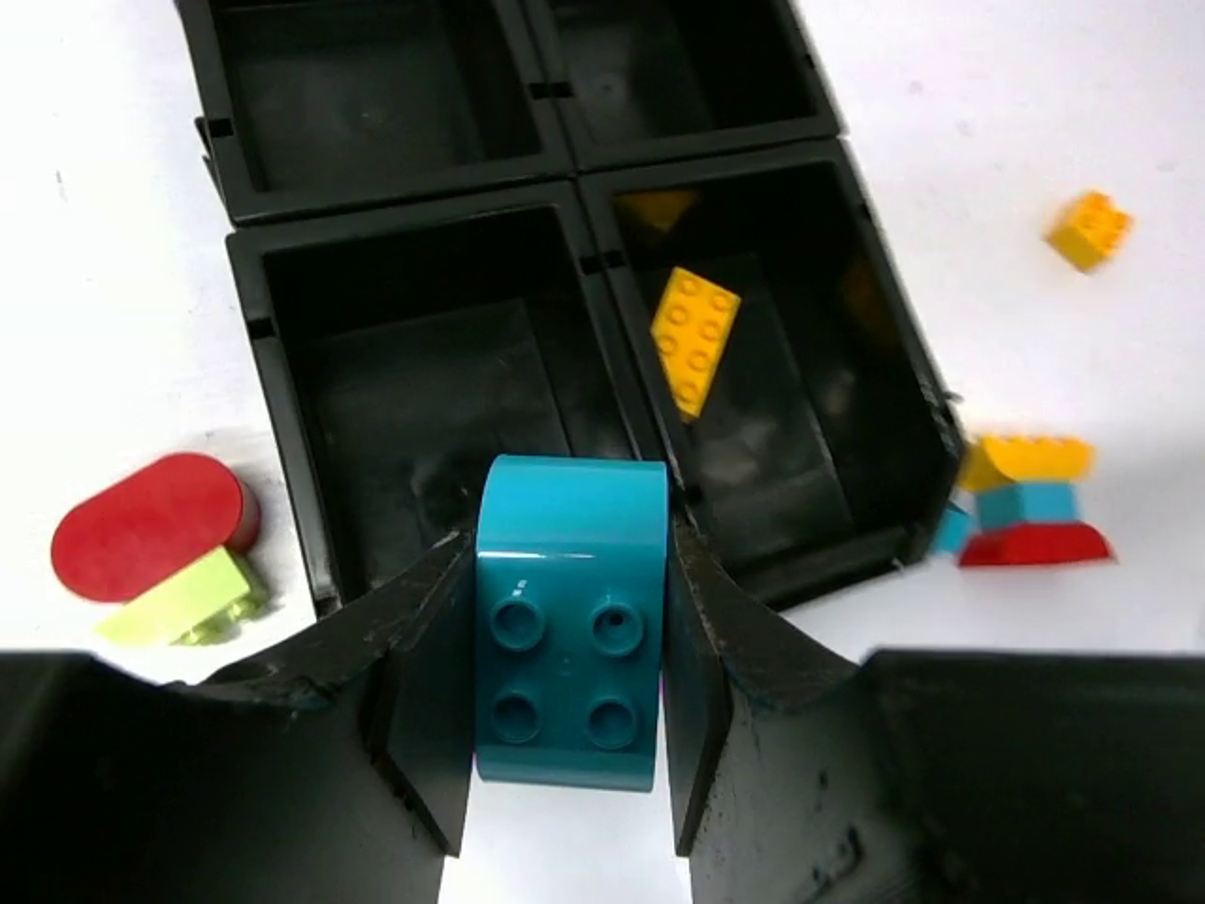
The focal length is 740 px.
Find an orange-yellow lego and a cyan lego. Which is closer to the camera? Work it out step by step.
Orange-yellow lego: at (1089, 230), depth ≈ 40.8 cm
Cyan lego: at (571, 528), depth ≈ 12.6 cm
Comparison: 12.6 < 40.8
Answer: cyan lego
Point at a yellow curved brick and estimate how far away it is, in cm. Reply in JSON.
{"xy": [1002, 460], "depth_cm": 34.2}
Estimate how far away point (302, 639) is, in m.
0.086
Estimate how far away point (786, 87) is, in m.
0.319
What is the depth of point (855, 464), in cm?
33.7
